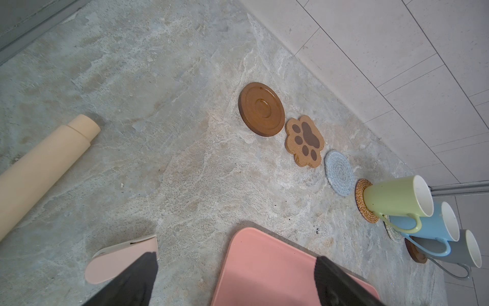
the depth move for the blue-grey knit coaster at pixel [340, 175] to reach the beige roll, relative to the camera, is closer
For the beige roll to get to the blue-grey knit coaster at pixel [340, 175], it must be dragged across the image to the right.
